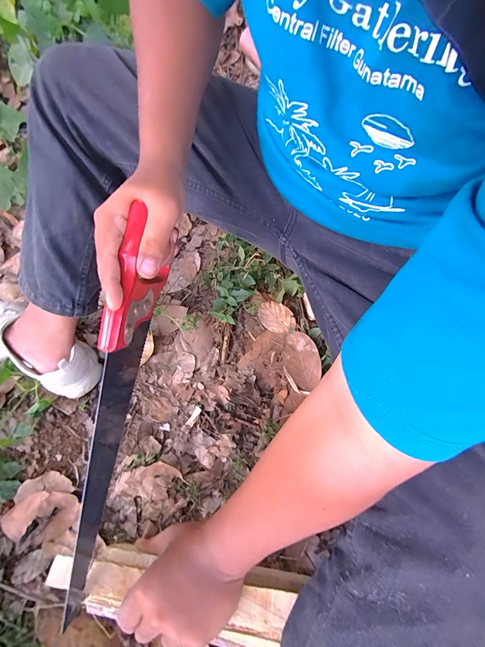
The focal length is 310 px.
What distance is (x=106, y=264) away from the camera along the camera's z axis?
0.26 meters

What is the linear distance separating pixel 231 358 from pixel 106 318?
33.5 cm

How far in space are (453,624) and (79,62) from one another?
673 mm

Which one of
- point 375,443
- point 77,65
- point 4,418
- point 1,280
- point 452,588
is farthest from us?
point 1,280

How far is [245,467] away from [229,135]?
0.47 metres

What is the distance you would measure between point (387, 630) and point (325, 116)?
0.39m

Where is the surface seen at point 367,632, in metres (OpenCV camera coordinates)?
(0.099, 0.246, 0.244)

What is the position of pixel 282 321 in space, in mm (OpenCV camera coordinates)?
(76, -4, 590)

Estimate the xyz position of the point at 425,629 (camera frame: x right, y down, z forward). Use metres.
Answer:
(0.134, 0.224, 0.224)

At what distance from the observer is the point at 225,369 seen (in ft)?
1.85

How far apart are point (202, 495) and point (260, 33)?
534 mm

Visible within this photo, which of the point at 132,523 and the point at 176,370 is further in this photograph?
the point at 176,370

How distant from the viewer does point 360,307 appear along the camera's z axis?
32.3cm

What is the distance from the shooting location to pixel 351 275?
0.34 m

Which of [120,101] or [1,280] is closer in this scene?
[120,101]

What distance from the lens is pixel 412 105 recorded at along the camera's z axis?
0.18 meters

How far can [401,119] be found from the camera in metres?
0.20

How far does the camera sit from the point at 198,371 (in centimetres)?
57.0

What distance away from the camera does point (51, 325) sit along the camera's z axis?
0.50 metres

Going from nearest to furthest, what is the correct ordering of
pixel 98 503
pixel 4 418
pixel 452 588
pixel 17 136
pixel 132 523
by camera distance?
pixel 452 588 → pixel 98 503 → pixel 132 523 → pixel 4 418 → pixel 17 136

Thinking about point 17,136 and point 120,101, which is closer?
point 120,101

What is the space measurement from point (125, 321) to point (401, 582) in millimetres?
311

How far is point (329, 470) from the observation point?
0.636 feet
